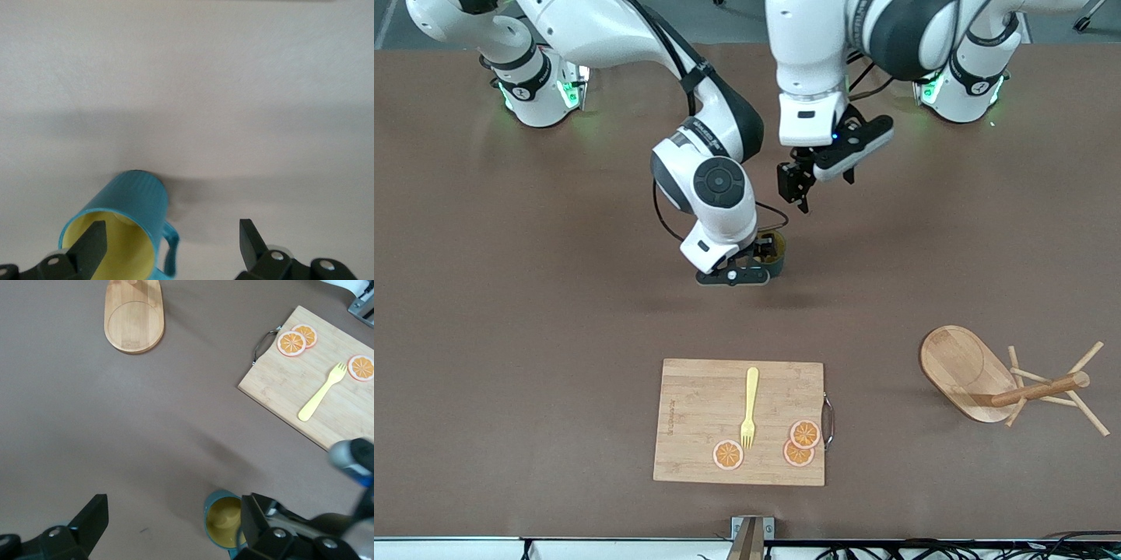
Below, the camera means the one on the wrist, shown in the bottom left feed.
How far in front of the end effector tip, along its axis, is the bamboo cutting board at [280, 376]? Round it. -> approx. 13 in
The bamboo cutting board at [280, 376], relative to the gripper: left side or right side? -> right
